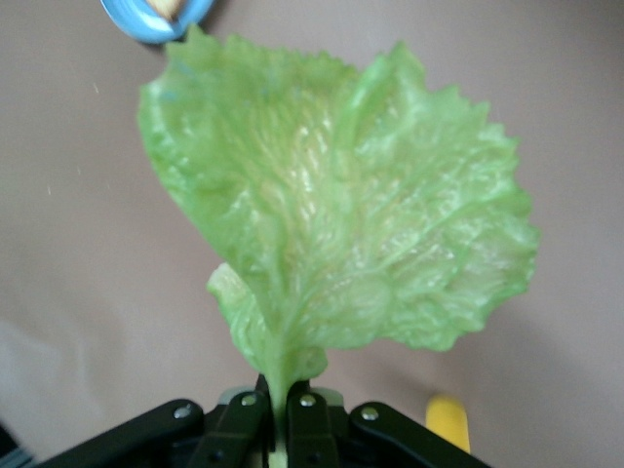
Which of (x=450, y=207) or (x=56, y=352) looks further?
(x=56, y=352)

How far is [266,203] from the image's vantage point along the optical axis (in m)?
0.117

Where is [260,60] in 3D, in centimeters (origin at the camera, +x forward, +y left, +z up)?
(11.2, 1.6, 5.2)

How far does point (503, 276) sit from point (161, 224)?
1.683 ft

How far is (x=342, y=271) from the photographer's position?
12.6 centimetres

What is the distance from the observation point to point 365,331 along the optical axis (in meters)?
0.140

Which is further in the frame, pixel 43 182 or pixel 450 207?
pixel 43 182

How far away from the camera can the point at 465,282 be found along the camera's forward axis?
0.472ft

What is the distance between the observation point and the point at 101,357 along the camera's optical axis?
2.114 ft

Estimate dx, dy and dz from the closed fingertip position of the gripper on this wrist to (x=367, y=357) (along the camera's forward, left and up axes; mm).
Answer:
(322, -79, -97)

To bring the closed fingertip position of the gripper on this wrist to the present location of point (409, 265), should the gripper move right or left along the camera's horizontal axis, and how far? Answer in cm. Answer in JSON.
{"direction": "right", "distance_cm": 4.3}

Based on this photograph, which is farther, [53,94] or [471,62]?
[53,94]

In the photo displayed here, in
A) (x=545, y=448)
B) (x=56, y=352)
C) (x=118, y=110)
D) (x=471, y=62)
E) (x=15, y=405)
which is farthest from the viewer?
(x=15, y=405)

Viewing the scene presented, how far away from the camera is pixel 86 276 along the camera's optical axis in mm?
625

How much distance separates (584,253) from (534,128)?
0.458 ft

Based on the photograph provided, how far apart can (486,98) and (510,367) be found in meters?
0.301

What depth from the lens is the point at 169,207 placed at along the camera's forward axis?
1.797 feet

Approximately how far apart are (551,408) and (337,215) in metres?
0.448

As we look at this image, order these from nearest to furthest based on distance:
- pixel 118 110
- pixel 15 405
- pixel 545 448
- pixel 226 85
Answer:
pixel 226 85, pixel 545 448, pixel 118 110, pixel 15 405

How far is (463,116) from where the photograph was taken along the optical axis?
11.3 centimetres

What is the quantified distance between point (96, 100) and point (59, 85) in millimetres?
75

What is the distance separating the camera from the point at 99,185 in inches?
22.96

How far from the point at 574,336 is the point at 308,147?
1.400 ft

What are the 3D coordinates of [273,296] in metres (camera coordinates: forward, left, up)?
(0.129, 0.014, -0.021)

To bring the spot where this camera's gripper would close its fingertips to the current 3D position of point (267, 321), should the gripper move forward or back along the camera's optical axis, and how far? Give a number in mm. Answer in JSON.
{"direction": "back", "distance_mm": 29}

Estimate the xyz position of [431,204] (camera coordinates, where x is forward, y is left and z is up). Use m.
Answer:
(0.121, -0.038, 0.010)

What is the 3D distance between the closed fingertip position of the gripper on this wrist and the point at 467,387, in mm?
367
